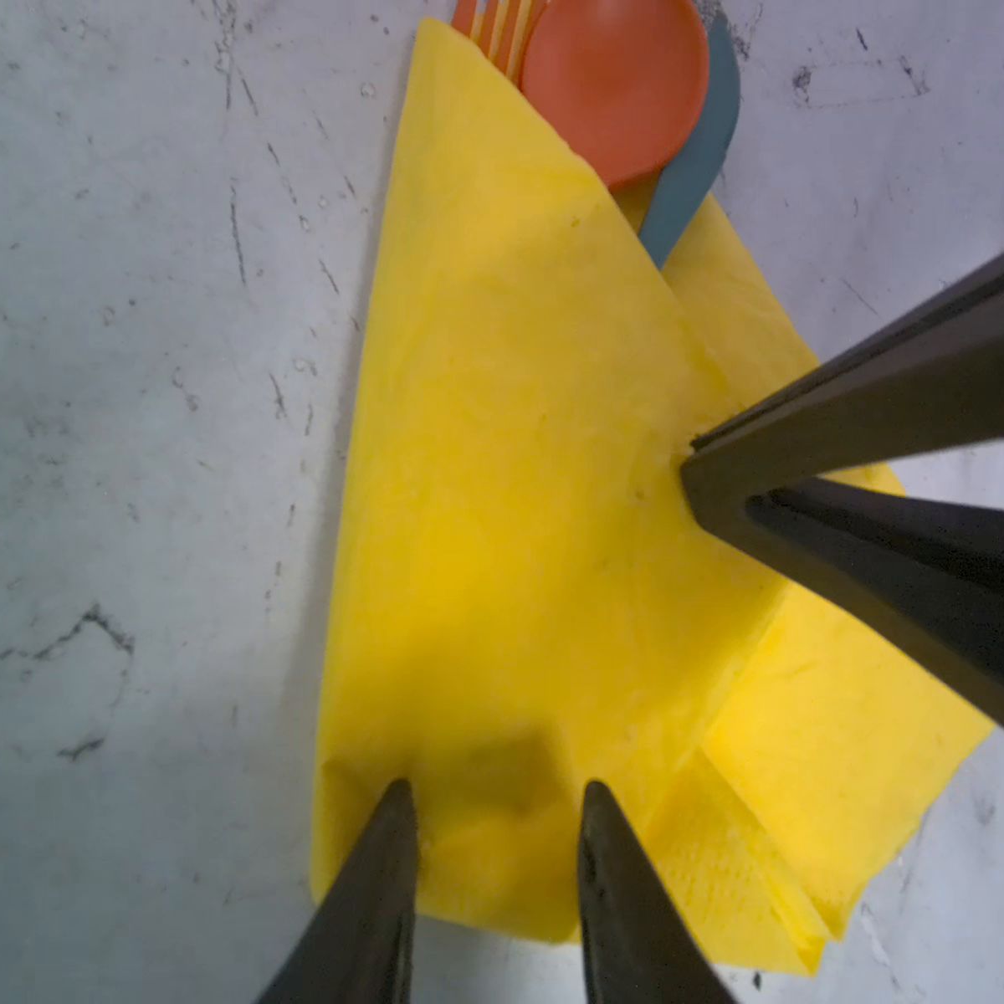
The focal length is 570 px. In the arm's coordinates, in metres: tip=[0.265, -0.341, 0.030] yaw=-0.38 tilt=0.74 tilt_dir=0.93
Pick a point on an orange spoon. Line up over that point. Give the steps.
Orange spoon: at (614, 60)
Going straight down, the gripper lands at: (487, 806)
Offset right in the image ≈ 0.026 m
Offset up in the image ≈ 0.147 m
Image right, in the arm's axes = (cos(yaw), sin(yaw)) = (cos(-0.38), sin(-0.38)) = (0.929, -0.371)
Image up, in the arm's axes = (-sin(yaw), cos(yaw)) = (0.371, 0.929)
Move = offset right · image right + offset up · image up = 0.026 · (0.929, -0.371) + 0.147 · (0.371, 0.929) = (0.079, 0.127) m
New position = tip + move = (0.265, -0.341) + (0.079, 0.127) = (0.344, -0.214) m
Distance to move = √(0.079² + 0.127²) = 0.150 m
Lined up already (within 0.02 m)? 0.150 ≥ 0.02, so no
